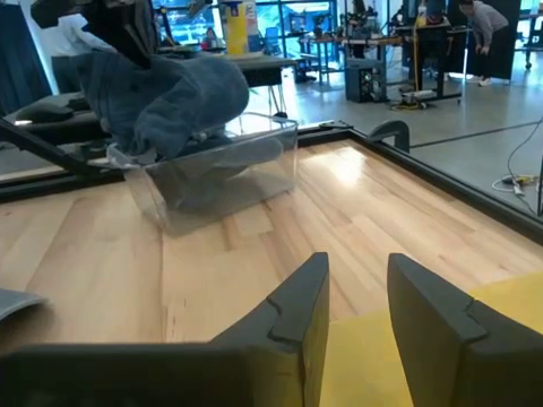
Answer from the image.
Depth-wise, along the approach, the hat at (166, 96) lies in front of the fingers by 35.4 cm.
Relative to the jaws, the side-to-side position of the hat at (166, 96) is 20.1 cm left.
